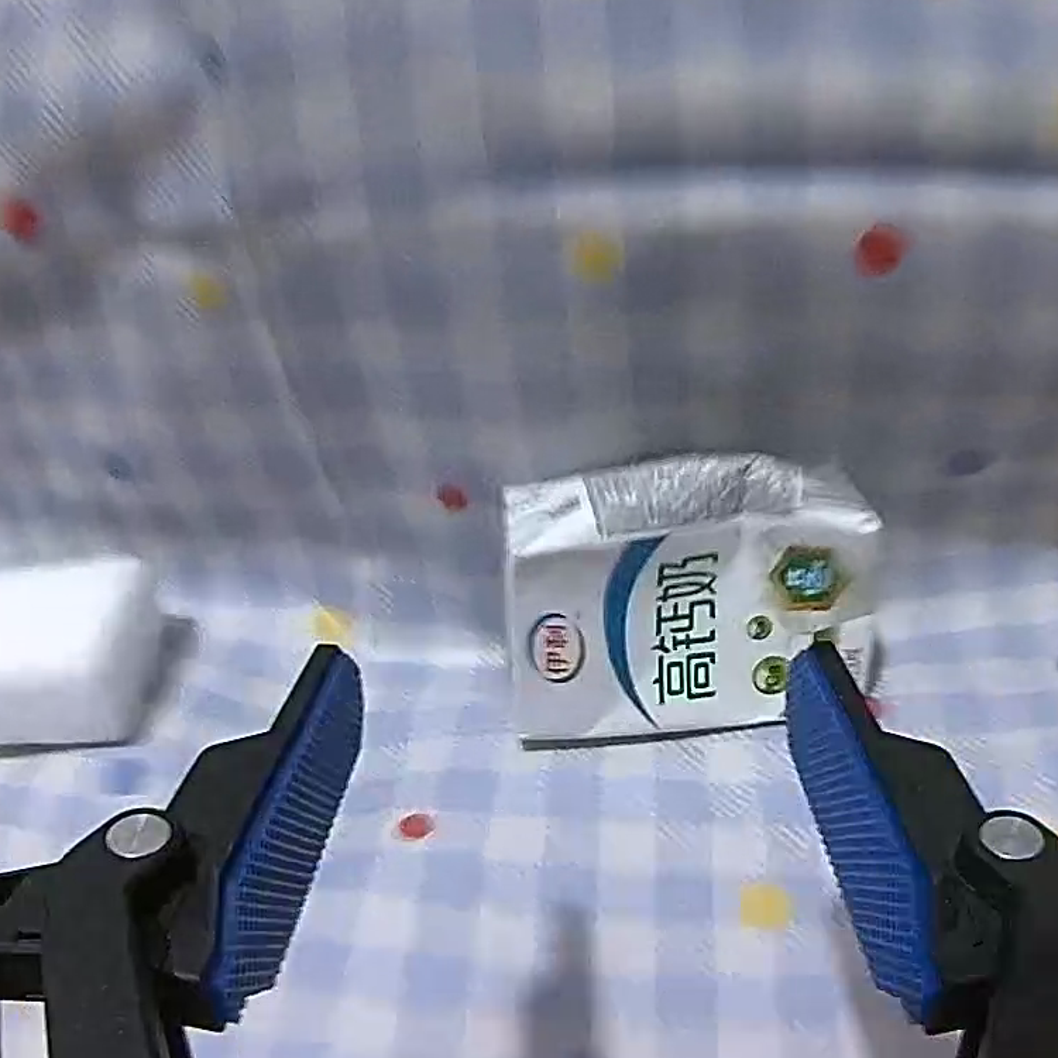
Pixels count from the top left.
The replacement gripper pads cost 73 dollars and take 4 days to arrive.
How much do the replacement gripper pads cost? They cost 73 dollars.
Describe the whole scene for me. A two-fingered gripper with ridged blue pads reaches over a blue and white checked cloth dotted with red, yellow and dark spots. A white package with Chinese lettering lies between and beyond the fingers, and a plain white object is partly cut off at the left. The upper part of the view is blurry and shadowed.
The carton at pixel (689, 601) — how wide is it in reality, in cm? 10.4 centimeters
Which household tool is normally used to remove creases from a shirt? An iron is normally used to remove creases from a shirt.
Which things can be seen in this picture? There is a printed white carton, a plain white object at the left edge, a checked cloth with coloured dots, and two gripper fingers with blue pads.
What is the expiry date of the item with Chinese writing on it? I can't tell, because no expiry date can be read in the photo.
